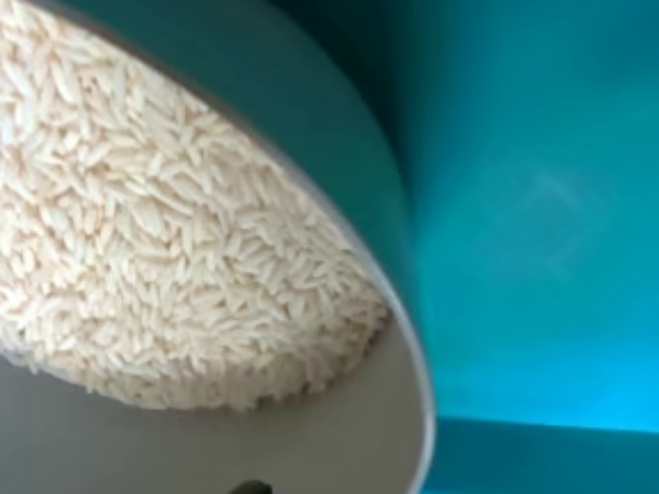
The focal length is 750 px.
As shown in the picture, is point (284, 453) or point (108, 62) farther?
point (284, 453)

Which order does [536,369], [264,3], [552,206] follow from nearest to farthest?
[264,3]
[552,206]
[536,369]

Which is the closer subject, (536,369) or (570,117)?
(570,117)

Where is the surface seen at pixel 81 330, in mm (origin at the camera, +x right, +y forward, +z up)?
(-48, 161, -17)

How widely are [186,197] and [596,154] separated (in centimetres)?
7.1

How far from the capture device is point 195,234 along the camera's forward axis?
13.7cm

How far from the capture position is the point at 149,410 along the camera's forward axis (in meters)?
0.174

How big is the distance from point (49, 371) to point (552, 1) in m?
0.129

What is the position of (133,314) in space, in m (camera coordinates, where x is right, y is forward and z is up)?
(-0.037, 0.154, -0.013)

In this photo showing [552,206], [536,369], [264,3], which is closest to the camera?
[264,3]

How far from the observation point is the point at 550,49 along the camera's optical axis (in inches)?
4.59

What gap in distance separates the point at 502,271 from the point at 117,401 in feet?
0.294

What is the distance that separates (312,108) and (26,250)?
77mm

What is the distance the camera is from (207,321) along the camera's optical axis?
5.91 inches

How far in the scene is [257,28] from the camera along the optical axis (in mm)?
104

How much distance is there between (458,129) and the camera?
0.130 metres

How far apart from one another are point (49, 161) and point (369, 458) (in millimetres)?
74

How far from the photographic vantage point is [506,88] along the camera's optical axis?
0.403 ft

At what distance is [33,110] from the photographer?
5.11 inches

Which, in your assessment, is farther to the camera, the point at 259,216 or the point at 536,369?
the point at 536,369

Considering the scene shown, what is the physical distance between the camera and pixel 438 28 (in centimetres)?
12.0

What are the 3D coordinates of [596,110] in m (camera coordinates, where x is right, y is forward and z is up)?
(0.045, 0.121, 0.023)

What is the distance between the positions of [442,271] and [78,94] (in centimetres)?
7.2
